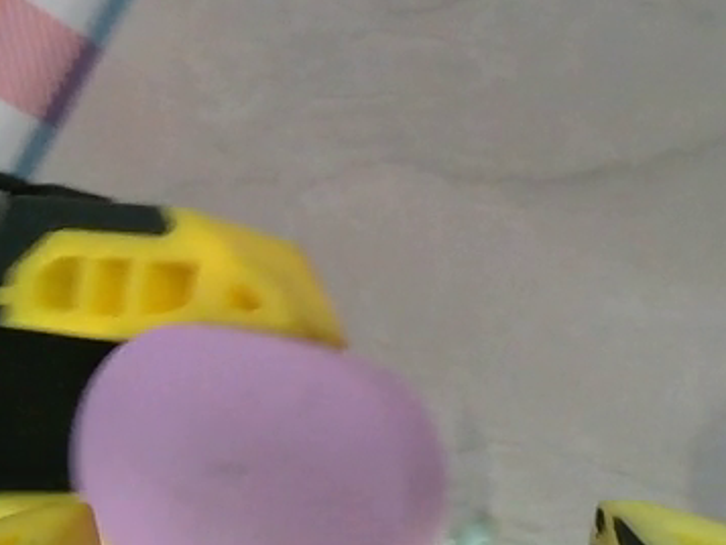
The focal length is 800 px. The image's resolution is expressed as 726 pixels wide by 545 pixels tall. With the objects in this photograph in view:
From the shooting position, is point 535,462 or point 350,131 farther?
point 350,131

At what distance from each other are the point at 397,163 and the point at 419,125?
0.027 m

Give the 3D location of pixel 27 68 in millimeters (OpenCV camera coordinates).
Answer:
(-300, -183, 694)

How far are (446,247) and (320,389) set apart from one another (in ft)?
1.152

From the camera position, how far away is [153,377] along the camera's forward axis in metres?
0.123

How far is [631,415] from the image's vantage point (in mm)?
384

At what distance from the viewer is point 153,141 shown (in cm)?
61.3

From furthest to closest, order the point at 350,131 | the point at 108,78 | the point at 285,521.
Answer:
the point at 108,78
the point at 350,131
the point at 285,521

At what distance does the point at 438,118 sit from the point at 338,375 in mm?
389

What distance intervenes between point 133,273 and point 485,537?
1.006 ft

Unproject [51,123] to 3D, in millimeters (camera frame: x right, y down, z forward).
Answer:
(-292, -140, 732)

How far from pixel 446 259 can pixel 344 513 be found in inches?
13.97

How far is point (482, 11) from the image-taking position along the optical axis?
49.0 centimetres

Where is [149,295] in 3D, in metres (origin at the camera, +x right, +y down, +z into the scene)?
(-0.039, 0.004, 0.144)

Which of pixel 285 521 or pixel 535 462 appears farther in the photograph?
pixel 535 462

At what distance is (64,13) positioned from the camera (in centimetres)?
69.8

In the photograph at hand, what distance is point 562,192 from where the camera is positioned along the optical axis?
0.432 m

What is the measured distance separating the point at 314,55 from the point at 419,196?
0.478ft

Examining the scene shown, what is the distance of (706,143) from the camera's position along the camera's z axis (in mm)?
401

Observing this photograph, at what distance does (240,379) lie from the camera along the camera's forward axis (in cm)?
11.7

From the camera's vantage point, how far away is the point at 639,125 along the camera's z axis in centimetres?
42.1

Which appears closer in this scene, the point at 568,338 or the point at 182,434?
the point at 182,434

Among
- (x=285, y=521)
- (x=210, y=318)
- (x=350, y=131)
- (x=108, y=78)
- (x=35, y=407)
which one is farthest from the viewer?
(x=108, y=78)
